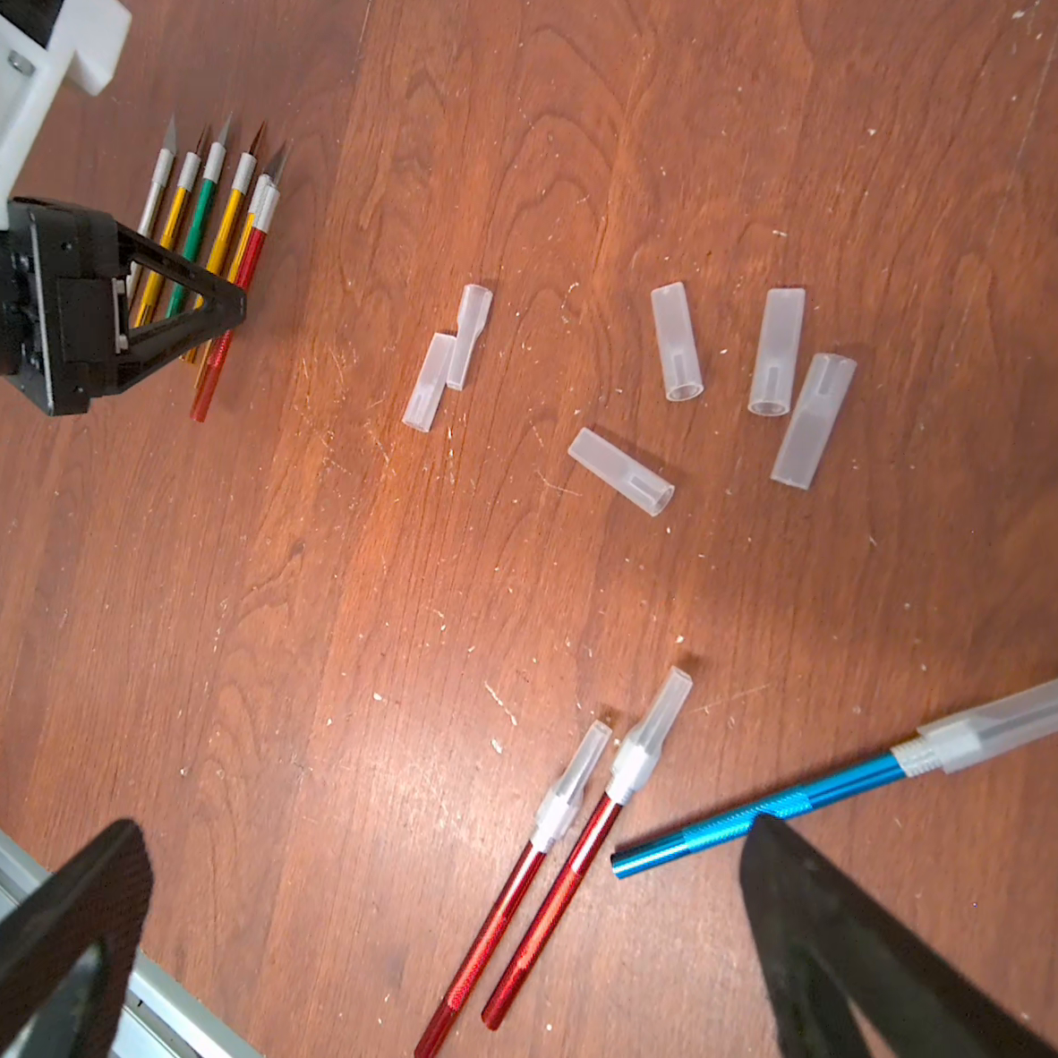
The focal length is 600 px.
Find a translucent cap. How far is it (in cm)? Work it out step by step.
Location: (640, 754)
Edges: (614, 800), (683, 671)
Size in the image = sqrt((683 - 614)**2 + (800 - 671)**2) = 146 px
Actual size ~ 4.8 cm
Depth = focal length * actual size / size in the image = 600 * 4.8 / 146 = 19.7 cm
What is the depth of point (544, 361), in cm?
24.7
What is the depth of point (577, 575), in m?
0.232
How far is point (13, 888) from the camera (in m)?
0.353
